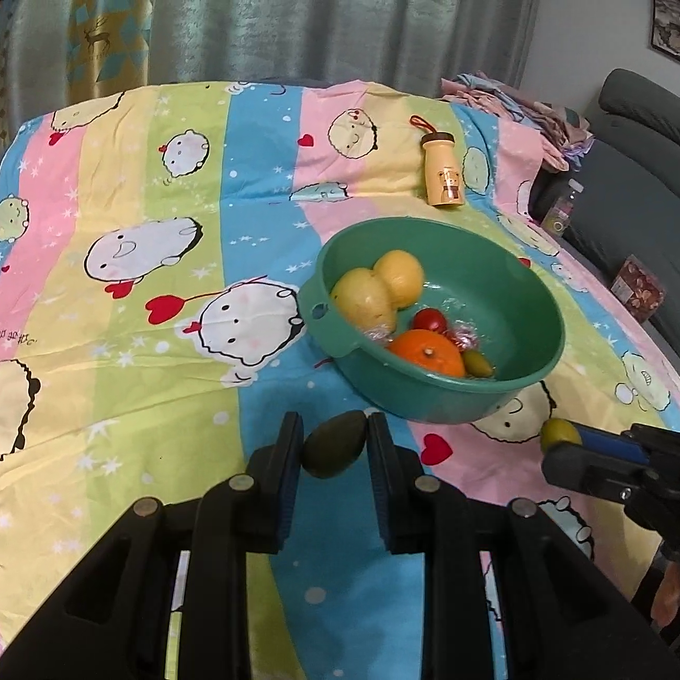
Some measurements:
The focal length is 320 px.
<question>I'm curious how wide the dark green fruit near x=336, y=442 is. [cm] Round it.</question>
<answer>2 cm, roughly.</answer>
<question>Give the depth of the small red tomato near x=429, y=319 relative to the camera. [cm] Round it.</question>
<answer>Somewhere near 27 cm.</answer>
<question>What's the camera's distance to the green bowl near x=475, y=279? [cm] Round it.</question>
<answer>Approximately 30 cm.</answer>
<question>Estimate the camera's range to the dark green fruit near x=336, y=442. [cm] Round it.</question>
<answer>Its depth is about 11 cm.</answer>
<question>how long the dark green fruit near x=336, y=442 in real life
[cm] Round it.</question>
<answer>About 3 cm.</answer>
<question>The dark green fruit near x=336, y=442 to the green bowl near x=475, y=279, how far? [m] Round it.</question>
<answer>That's roughly 0.26 m.</answer>
